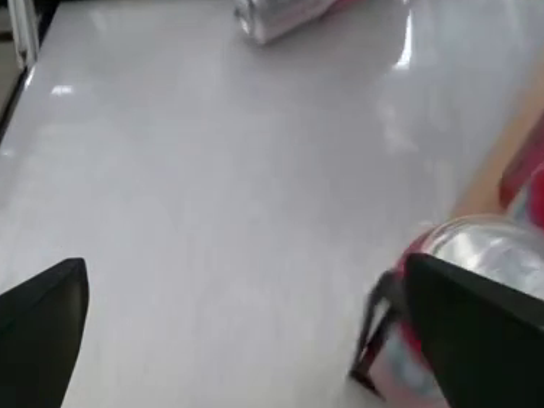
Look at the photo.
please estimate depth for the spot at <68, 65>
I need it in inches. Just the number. 18.9
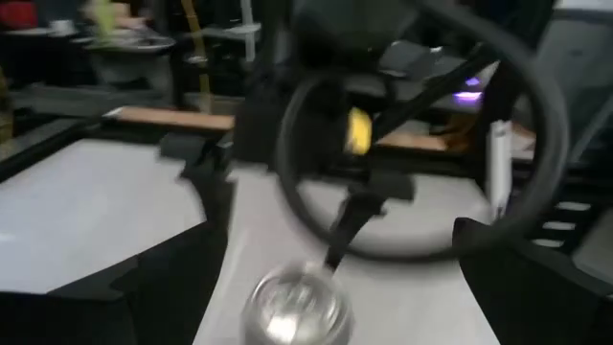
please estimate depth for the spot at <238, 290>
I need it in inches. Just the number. 12.7
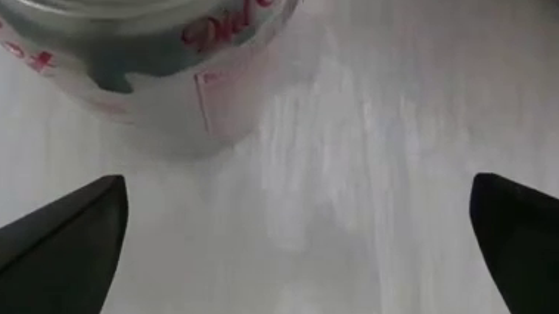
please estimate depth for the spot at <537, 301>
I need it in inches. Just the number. 3.6
